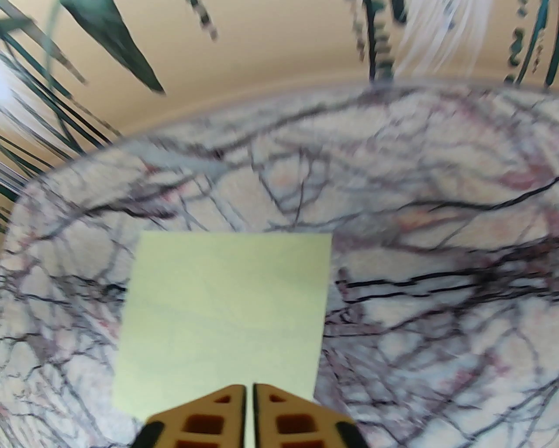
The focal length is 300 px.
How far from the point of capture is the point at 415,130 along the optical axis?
230 millimetres

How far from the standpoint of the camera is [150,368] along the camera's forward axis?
23.8 cm

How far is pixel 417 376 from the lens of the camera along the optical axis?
0.527ft

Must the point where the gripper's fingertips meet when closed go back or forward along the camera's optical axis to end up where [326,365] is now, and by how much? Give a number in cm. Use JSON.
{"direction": "forward", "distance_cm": 9.9}

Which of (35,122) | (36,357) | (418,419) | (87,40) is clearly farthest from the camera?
(35,122)

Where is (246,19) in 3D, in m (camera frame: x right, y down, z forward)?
(-0.007, -0.206, 0.236)

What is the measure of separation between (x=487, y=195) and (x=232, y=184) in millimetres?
238

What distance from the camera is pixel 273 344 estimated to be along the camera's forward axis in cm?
20.9

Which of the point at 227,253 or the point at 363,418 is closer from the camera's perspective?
the point at 363,418

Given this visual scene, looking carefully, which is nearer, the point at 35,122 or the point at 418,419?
the point at 418,419

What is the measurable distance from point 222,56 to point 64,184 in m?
0.335

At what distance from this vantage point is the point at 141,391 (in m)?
0.231

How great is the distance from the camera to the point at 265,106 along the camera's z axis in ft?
0.999

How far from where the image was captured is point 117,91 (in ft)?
1.077

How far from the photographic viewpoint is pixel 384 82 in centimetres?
26.6

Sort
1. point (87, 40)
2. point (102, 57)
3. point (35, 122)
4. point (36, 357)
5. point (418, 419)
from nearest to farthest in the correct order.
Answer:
1. point (418, 419)
2. point (87, 40)
3. point (102, 57)
4. point (36, 357)
5. point (35, 122)

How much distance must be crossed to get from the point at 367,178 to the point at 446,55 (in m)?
0.196

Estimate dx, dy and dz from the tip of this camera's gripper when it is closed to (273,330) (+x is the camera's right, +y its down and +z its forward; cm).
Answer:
(1.3, 3.0, 12.4)

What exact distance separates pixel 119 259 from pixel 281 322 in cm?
19.4

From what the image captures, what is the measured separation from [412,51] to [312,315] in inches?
11.43

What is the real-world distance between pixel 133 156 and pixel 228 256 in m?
0.211

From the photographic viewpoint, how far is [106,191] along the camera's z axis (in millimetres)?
355

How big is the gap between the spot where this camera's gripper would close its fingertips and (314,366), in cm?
12.2

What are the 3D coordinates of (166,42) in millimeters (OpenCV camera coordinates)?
(-95, -202, 261)

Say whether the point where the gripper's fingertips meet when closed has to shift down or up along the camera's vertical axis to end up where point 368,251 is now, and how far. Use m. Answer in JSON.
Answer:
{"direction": "up", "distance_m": 0.030}

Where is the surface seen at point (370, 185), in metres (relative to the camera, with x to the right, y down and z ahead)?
(0.098, -0.034, 0.228)
